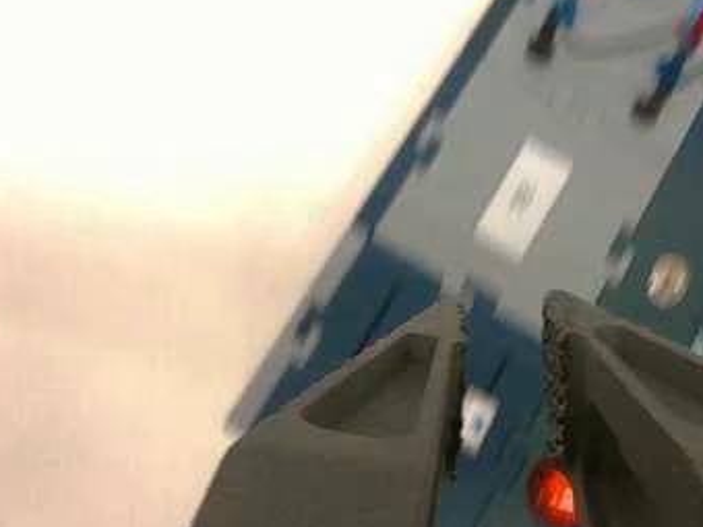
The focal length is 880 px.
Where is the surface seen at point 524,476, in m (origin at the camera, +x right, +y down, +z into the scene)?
(0.075, 0.091, 0.384)

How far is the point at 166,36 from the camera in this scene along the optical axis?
506 mm

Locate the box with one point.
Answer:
(658, 197)

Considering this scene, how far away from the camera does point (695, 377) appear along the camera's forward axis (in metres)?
0.099

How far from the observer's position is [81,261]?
48.6cm

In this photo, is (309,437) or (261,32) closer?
(309,437)

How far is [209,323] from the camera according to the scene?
47.7cm

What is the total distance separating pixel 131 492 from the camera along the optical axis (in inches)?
18.30

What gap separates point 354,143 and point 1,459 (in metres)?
0.240

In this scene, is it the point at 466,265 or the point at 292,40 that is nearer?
the point at 466,265

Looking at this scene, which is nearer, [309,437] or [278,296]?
[309,437]

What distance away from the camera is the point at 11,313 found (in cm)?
48.3

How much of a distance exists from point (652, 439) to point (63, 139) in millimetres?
459

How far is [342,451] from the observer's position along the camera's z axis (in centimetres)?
8.6

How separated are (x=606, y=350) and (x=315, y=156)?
0.390 m

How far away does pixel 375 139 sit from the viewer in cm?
49.0

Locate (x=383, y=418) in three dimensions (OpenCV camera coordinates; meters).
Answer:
(0.004, 0.016, 0.093)

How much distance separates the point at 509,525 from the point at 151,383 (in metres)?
0.199
